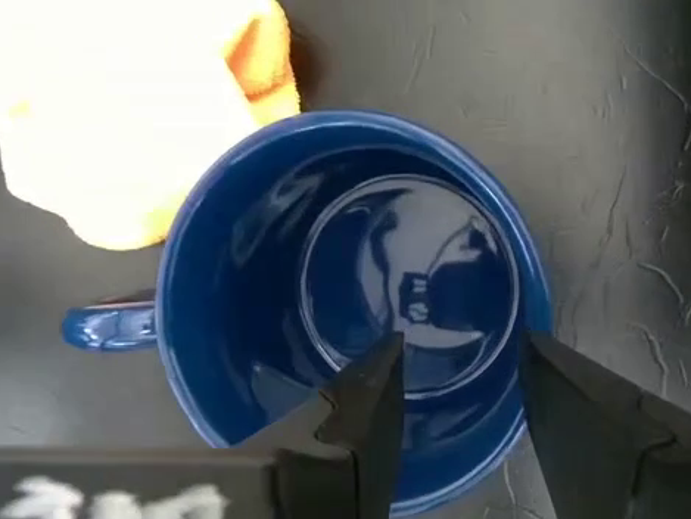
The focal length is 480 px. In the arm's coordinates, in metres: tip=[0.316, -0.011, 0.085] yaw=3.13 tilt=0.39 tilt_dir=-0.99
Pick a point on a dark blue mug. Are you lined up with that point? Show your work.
Dark blue mug: pixel (348, 238)
Where the gripper would land: (489, 308)
Gap right in the image ≈ -0.053 m
Gap up in the image ≈ 0.027 m
Image right, in the arm's axes = (cos(yaw), sin(yaw)) = (cos(3.13), sin(3.13)) = (-1.000, 0.012)
Image up, in the arm's axes = (-sin(yaw), cos(yaw)) = (-0.012, -1.000)
Move = gap right * image right + gap up * image up = -0.053 * (-1.000, 0.012) + 0.027 * (-0.012, -1.000) = (0.053, -0.028) m
Target = tip + move = (0.316, -0.011) + (0.053, -0.028) = (0.369, -0.039) m
Distance to move = sqrt(0.053^2 + (-0.028)^2) = 0.060 m
Lined up (within 0.02 m)? 0.060 >= 0.02, so no
